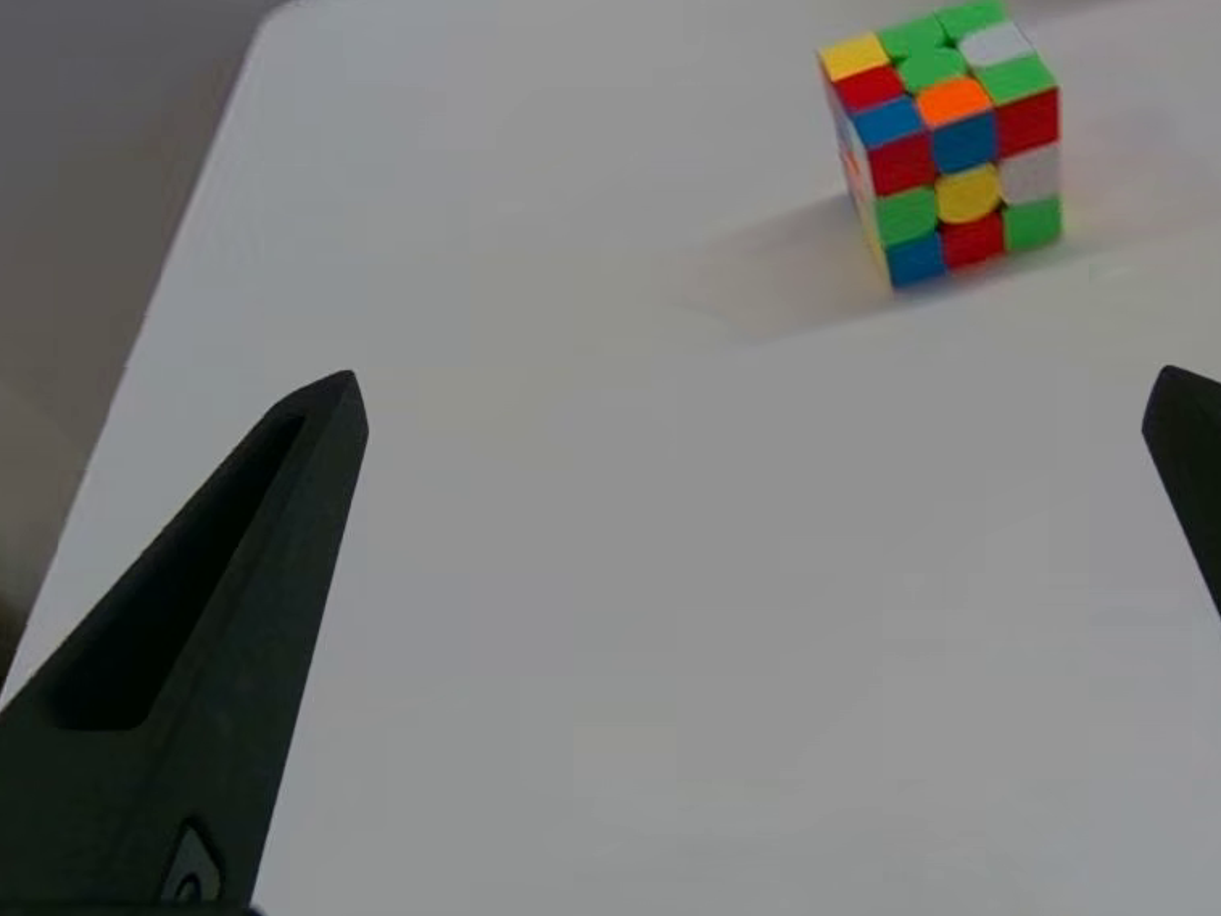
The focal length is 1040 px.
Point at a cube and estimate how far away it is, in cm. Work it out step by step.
Position in the image: (944, 95)
Edges: (916, 19), (991, 260)
Size in the image = √((991 - 916)² + (260 - 19)²) = 252 px
Real size ≈ 7.5 cm
Depth = focal length · real size / size in the image = 1040 · 7.5 / 252 = 31.0 cm
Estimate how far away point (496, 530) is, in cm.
31.3
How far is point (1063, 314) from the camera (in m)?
0.299
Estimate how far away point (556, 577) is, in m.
0.297
